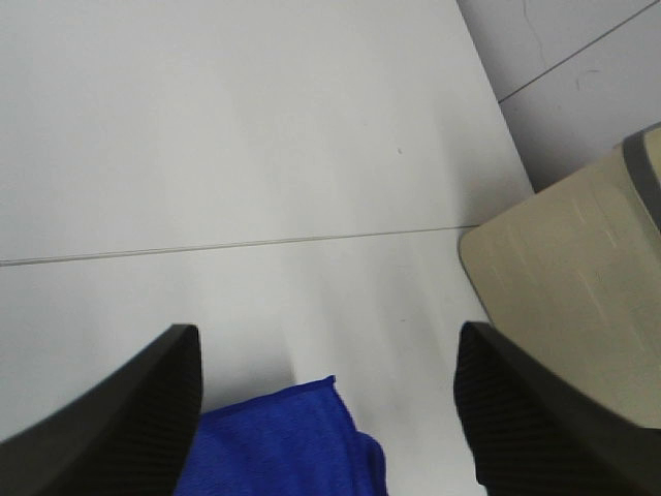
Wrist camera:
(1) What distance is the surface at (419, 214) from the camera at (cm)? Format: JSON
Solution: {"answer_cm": 55}
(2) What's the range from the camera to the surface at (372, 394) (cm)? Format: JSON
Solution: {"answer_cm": 42}
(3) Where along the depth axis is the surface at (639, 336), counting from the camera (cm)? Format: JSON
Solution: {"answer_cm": 41}
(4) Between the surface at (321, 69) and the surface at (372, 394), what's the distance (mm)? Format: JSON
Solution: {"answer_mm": 327}
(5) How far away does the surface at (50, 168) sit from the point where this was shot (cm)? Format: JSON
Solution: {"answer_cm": 33}
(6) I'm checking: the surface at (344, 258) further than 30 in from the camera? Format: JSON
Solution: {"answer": false}
